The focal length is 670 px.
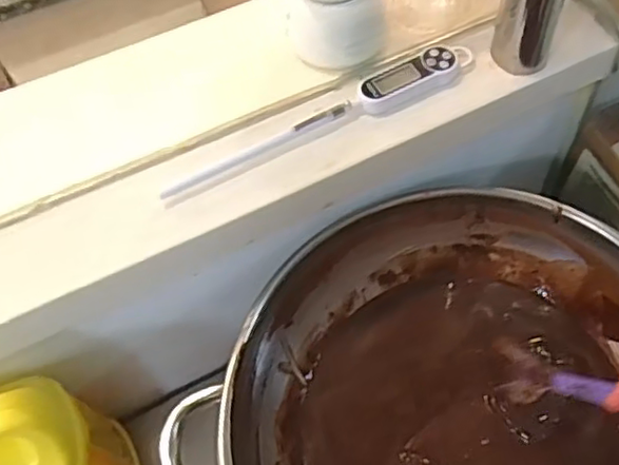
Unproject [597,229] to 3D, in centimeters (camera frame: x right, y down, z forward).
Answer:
(23.4, -0.2, 52.0)

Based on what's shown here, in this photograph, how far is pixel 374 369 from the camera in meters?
0.562

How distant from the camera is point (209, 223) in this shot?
46.4 cm

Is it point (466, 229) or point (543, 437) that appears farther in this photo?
point (466, 229)

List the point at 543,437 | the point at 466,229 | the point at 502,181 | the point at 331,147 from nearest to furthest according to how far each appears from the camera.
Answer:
the point at 331,147 → the point at 543,437 → the point at 466,229 → the point at 502,181

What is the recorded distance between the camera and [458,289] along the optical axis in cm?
58.9

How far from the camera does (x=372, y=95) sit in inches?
18.89

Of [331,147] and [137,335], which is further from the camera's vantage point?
[137,335]

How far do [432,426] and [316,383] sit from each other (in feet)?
0.331

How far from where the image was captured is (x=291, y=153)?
1.526 feet

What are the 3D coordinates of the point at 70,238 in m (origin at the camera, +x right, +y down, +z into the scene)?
(-0.158, 0.004, 0.466)

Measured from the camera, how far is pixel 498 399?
533 mm

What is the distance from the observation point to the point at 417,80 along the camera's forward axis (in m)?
0.479

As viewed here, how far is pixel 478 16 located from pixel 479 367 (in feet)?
0.944

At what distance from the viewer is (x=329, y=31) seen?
0.480 m

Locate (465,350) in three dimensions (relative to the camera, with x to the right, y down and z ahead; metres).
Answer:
(0.134, 0.101, 0.561)

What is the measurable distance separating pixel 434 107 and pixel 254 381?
0.246m

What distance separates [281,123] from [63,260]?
0.173m

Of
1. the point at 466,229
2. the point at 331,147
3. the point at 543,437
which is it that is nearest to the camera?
the point at 331,147

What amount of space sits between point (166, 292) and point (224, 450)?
0.152 m

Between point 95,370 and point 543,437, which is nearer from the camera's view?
point 543,437

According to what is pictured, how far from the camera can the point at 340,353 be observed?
0.573m

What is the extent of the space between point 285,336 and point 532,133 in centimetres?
30.1
